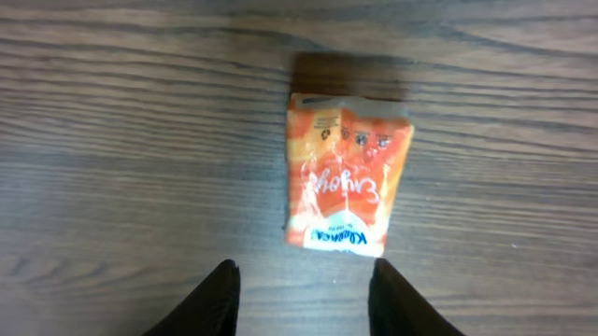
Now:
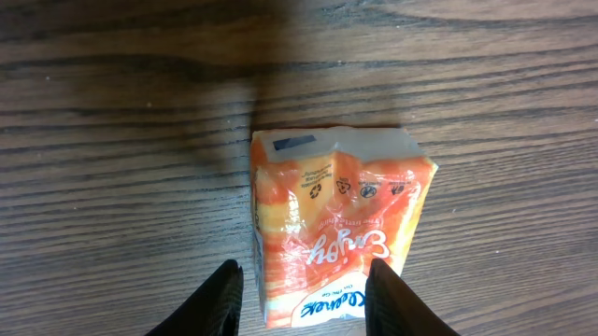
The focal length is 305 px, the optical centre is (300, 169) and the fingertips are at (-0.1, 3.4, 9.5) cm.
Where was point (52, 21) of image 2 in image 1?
[242, 6]
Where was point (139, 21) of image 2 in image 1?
[291, 13]
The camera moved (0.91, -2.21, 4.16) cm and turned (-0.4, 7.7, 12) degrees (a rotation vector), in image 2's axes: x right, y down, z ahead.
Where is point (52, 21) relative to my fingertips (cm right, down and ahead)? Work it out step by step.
Same point in image 1: (242, 6)
Lens distortion: small
With the camera's turn undone = (242, 6) rotated by (0.4, -7.7, -12) degrees = (163, 17)
Shift in x = 163 − 52 = 111 px
Pixels from centre = 163 − 300 = -137 px
Depth = (focal length × move right − pixels from centre × move ahead) / shift = (305 × 0.91 − (-137) × 4.16) / 111 = (277.55 − (-569.92)) / 111 = 847.47 / 111 = 7.6 cm
Right of the camera = (x − centre x) × depth / focal length = (52 − 300) × 7.6 / 305 = -6.2 cm
Down from the camera = (y − centre y) × depth / focal length = (21 − 169) × 7.6 / 305 = -3.7 cm
Offset = (right, down, depth) − fingertips = (-6.2, -3.7, 7.6) − (-0.1, 3.4, 9.5) = (-6.1, -7.1, -1.9) cm
Is that point where the fingertips would close? no
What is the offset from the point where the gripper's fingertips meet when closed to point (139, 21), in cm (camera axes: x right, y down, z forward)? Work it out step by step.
Same point in image 1: (291, 13)
Lens distortion: small
With the camera's turn undone = (291, 13) rotated by (0.4, -7.7, -12) degrees = (216, 17)
Shift in x = 216 − 139 = 77 px
Pixels from centre = 216 − 300 = -84 px
Depth = (focal length × move right − pixels from centre × move ahead) / shift = (305 × 0.91 − (-84) × 4.16) / 77 = (277.55 − (-349.44)) / 77 = 626.99 / 77 = 8.1 cm
Right of the camera = (x − centre x) × depth / focal length = (139 − 300) × 8.1 / 305 = -4.3 cm
Down from the camera = (y − centre y) × depth / focal length = (21 − 169) × 8.1 / 305 = -3.9 cm
Offset = (right, down, depth) − fingertips = (-4.3, -3.9, 8.1) − (-0.1, 3.4, 9.5) = (-4.2, -7.3, -1.4) cm
Is that point where the fingertips would close? no
